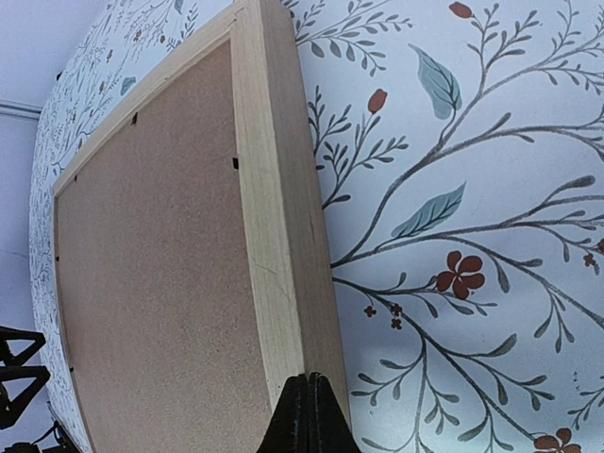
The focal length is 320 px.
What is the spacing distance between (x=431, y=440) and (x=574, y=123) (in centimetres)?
11.9

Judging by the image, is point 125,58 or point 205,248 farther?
point 125,58

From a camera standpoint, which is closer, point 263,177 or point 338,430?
point 338,430

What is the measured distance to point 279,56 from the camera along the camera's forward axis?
0.391 ft

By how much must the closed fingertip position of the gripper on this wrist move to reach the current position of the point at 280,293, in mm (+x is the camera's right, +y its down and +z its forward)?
(-9, -30, 10)

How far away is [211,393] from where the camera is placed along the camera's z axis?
134 millimetres

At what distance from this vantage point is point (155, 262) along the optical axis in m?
0.159

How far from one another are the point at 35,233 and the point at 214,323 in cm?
61.1

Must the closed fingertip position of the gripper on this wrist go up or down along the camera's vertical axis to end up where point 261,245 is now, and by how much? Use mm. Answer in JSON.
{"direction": "up", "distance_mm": 45}

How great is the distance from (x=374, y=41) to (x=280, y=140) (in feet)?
0.185

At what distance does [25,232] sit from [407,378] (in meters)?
0.834

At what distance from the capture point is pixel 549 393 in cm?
7.3

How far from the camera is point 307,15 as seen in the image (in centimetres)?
13.1

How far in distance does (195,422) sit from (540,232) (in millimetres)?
177

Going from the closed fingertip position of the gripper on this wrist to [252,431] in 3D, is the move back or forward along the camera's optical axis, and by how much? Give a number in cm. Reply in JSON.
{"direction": "forward", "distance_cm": 2.7}

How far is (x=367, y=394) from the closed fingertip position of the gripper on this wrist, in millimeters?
30

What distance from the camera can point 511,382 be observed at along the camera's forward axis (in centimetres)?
8.1

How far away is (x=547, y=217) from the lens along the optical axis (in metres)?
0.078

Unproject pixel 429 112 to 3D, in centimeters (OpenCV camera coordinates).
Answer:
(4.3, -3.9, 10.0)

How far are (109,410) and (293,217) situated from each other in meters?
0.254

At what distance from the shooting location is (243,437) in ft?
0.405

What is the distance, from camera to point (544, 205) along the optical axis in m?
0.079

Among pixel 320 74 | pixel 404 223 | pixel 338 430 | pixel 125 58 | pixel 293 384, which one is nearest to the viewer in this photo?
pixel 338 430

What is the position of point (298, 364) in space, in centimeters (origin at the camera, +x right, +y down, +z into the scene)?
(-0.2, 4.5, 9.8)

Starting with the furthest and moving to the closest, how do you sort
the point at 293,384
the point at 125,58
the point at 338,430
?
1. the point at 125,58
2. the point at 293,384
3. the point at 338,430

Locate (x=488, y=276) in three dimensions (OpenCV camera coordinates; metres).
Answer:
(0.058, 0.016, 0.089)
